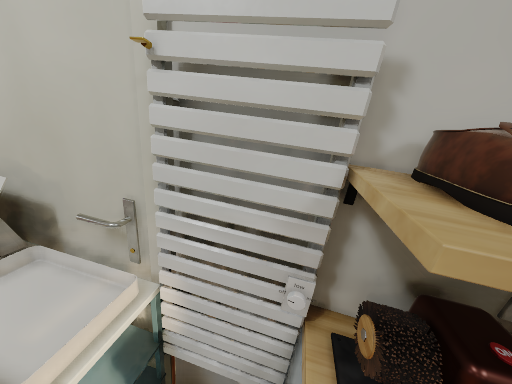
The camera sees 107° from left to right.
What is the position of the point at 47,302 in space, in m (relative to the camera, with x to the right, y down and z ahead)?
(-0.518, 0.274, 0.468)

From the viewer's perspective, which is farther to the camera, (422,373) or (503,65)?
(503,65)

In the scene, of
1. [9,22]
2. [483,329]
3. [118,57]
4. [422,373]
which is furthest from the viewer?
[9,22]

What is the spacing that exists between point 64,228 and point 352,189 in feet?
2.95

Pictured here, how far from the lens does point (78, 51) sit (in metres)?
0.43

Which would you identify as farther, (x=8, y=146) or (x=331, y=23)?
(x=8, y=146)

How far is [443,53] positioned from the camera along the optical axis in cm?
30.6

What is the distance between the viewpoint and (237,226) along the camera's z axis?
49.9cm

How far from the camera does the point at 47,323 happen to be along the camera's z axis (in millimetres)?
425

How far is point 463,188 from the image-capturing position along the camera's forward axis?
20.8 centimetres

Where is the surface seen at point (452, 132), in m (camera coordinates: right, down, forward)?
(0.269, -0.081, 0.258)

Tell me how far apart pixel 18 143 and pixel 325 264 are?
37.63 inches

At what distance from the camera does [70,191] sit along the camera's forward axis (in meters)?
0.58

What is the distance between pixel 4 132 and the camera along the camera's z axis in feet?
1.87

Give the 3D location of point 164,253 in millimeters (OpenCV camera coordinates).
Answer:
(-240, 162, 496)

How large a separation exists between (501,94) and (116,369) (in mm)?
1075

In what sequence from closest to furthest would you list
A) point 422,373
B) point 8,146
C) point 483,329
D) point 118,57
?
1. point 422,373
2. point 483,329
3. point 118,57
4. point 8,146

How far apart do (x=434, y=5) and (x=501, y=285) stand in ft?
1.34

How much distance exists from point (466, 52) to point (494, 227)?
1.061ft

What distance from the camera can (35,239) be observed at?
2.308 ft

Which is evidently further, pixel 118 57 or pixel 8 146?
pixel 8 146

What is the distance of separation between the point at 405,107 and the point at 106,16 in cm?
62.3

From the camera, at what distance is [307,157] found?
15.91 inches
